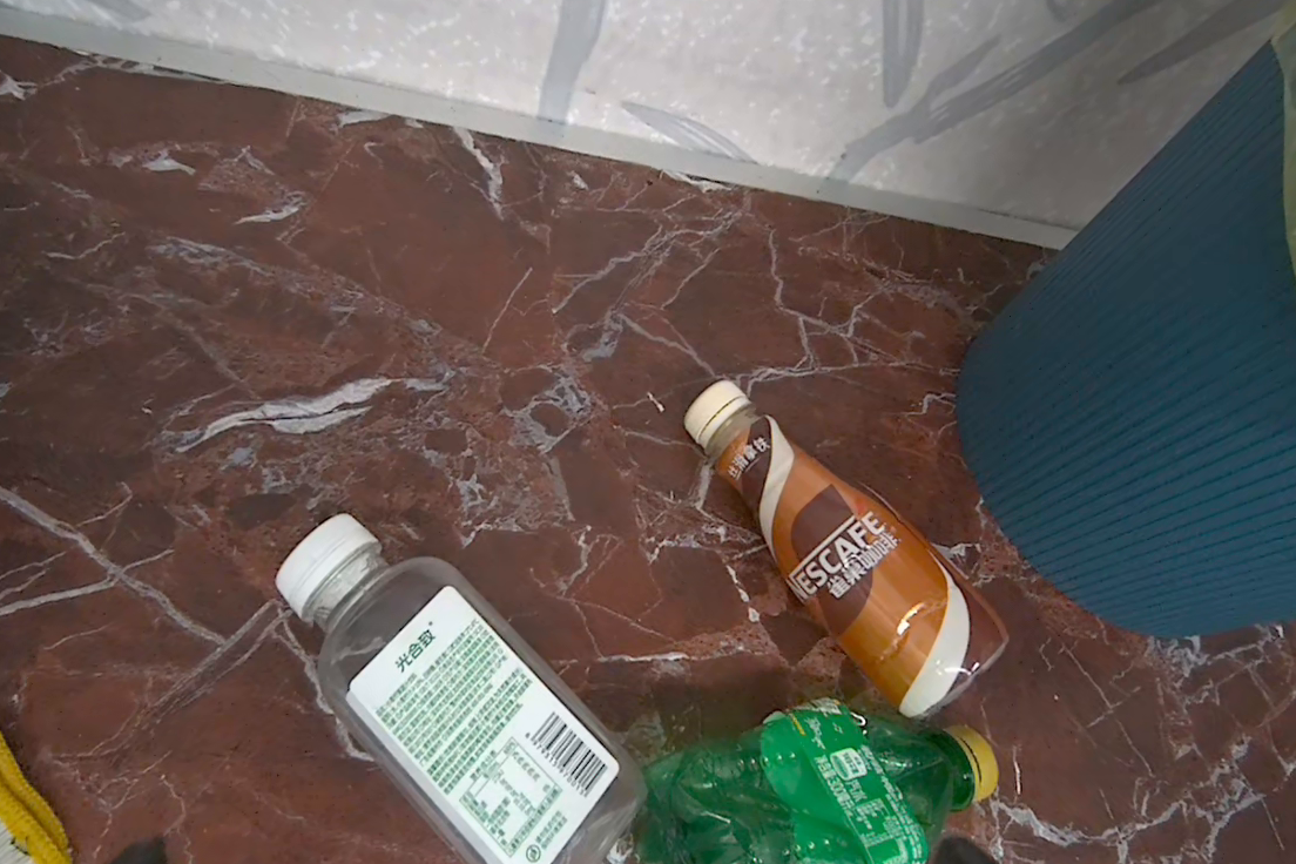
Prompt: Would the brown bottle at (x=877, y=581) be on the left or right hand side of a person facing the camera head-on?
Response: left

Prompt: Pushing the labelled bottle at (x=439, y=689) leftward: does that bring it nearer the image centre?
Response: no

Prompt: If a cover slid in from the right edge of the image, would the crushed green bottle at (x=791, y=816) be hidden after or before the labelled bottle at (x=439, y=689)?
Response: before

